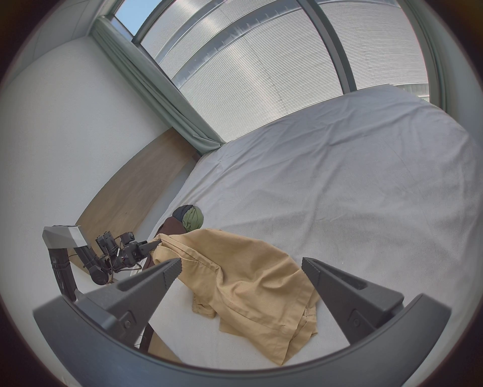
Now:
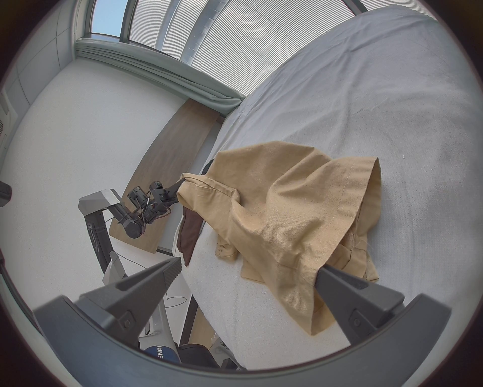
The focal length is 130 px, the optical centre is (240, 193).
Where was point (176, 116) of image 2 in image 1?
[155, 142]
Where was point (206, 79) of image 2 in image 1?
[194, 116]
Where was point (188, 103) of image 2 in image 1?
[169, 132]
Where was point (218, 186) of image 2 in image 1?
[202, 259]
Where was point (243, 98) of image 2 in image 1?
[222, 143]
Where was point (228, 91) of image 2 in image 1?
[210, 133]
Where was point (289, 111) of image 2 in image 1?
[267, 191]
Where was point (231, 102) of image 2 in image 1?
[210, 144]
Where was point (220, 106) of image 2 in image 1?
[199, 145]
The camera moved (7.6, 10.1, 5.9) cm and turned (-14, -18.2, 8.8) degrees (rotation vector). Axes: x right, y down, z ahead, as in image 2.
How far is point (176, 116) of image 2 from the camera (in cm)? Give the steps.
Same point in image 1: (155, 142)
Lens distortion: too large to triangulate
Estimated depth ~ 106.3 cm
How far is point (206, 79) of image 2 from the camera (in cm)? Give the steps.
Same point in image 1: (194, 116)
Lens distortion: too large to triangulate
Estimated depth ~ 94.2 cm
